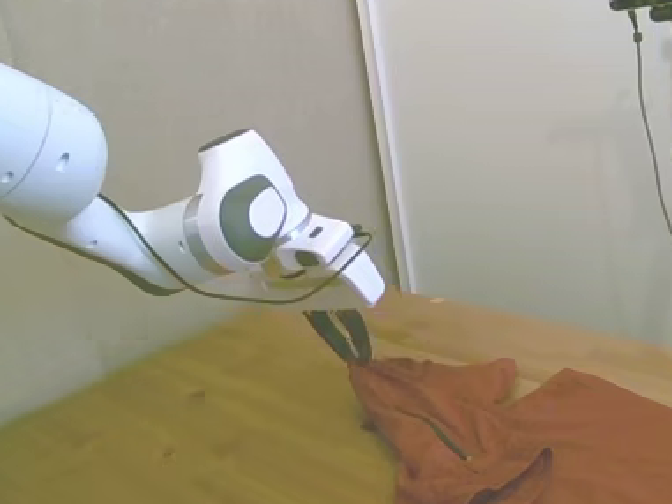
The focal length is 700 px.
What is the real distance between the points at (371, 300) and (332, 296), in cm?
6.0
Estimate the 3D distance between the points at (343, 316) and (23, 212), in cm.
42.5
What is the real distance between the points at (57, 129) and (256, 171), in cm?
27.5
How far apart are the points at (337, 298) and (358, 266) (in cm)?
6.1
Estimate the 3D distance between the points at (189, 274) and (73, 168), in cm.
23.1
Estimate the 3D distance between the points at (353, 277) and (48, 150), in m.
0.380
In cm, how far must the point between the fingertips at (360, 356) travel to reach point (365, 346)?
2.6
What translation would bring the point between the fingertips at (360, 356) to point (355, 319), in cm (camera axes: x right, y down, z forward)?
-0.3, -5.7, -3.7
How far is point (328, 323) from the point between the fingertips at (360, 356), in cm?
6.9
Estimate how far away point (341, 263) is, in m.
0.834
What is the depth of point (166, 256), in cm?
75.7
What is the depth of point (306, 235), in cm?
85.2
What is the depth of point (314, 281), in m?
0.881
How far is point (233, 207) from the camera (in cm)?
73.8
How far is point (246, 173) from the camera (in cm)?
78.8
